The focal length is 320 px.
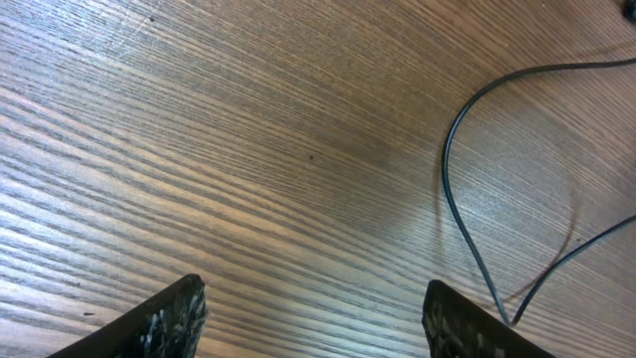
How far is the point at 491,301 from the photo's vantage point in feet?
0.786

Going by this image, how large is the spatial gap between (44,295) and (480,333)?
186mm

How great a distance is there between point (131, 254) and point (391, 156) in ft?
0.480

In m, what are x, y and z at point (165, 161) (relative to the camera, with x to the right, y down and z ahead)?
(-0.073, -0.009, 0.153)

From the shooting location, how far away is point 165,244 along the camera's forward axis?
0.162 m

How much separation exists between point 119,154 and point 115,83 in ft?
0.104

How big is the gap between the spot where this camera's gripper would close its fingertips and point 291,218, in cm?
8.5

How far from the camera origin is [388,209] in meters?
0.195

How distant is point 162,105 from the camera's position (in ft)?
0.484

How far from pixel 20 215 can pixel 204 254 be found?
81 mm

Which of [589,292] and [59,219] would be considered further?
[589,292]

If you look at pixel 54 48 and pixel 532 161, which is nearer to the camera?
pixel 54 48

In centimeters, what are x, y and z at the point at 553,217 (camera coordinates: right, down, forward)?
(17.5, 2.8, 23.8)

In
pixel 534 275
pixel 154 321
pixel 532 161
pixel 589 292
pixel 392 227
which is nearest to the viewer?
pixel 154 321

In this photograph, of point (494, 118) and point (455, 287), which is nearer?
point (494, 118)

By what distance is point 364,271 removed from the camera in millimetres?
200

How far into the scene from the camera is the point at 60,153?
140 millimetres

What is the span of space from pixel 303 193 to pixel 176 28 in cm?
9.9

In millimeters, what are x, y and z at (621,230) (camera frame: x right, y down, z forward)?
(251, 42, 265)

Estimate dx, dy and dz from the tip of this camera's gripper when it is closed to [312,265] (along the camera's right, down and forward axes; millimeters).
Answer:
(-3, 16, 93)

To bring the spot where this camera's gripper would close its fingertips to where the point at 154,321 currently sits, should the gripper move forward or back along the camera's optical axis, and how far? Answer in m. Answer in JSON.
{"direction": "back", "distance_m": 0.025}

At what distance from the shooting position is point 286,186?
6.83 inches

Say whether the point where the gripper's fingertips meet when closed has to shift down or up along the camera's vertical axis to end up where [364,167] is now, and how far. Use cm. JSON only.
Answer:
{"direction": "up", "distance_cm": 4.1}

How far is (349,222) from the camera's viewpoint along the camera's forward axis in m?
0.189

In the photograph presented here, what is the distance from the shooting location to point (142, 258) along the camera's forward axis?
0.161 m

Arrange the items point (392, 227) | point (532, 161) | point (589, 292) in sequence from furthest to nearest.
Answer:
point (589, 292)
point (532, 161)
point (392, 227)

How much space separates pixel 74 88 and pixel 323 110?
0.112 m
